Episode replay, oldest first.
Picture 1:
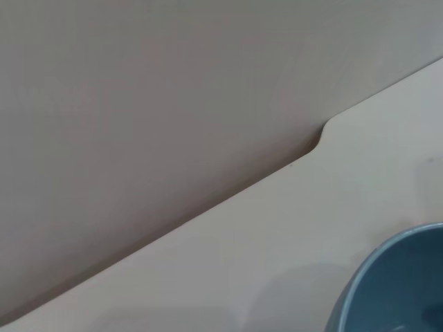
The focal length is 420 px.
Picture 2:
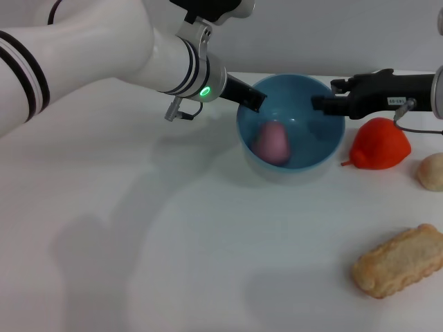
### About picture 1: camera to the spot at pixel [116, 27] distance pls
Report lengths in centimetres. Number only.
23.0

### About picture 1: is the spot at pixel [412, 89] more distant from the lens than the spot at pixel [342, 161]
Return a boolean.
true

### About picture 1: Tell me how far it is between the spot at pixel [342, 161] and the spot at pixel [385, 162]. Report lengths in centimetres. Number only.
4.2

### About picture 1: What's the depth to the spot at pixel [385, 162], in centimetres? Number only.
41.2

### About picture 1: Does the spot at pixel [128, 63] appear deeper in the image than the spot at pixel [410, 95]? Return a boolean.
false

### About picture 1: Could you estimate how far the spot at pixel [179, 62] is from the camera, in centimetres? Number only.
27.3

